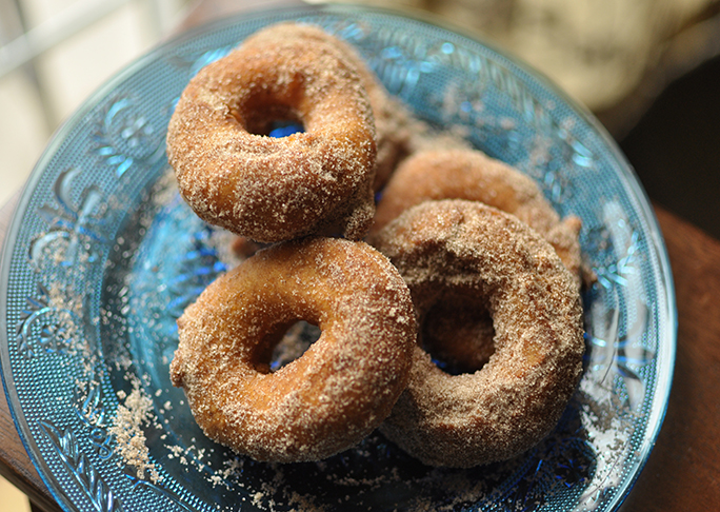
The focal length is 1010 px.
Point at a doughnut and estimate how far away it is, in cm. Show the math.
Location: (517, 340)
Edge pixels: (475, 201), (494, 460)
Span in pixels = √((494 - 475)² + (460 - 201)²) = 260 px
Real span ≈ 7.7 cm
Distance from the camera = focal length × real span / span in pixels = 1010 × 7.7 / 260 = 29.9 cm
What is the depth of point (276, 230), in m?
0.29
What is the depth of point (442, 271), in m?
0.31
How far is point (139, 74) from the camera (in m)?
0.38
